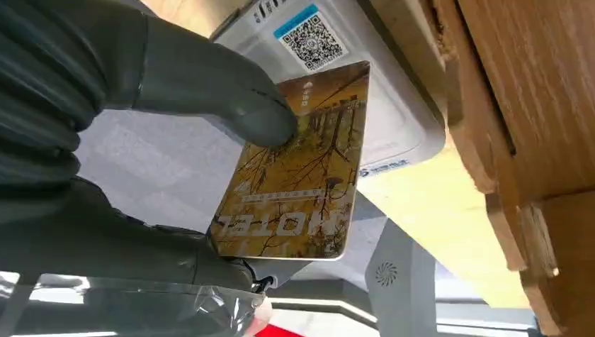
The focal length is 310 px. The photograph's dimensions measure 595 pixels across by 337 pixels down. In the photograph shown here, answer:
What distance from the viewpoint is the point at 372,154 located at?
0.19 metres

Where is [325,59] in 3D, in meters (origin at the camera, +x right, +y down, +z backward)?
(0.012, -0.048, -0.135)

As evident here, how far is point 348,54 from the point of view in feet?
0.43

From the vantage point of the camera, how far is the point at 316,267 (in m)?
3.33

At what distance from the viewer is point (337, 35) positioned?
0.406 ft

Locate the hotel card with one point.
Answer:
(297, 172)

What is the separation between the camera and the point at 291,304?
3.67 m

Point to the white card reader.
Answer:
(394, 120)

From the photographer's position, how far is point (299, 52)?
134 millimetres

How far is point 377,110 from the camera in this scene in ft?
0.50

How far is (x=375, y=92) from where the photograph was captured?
0.14 metres
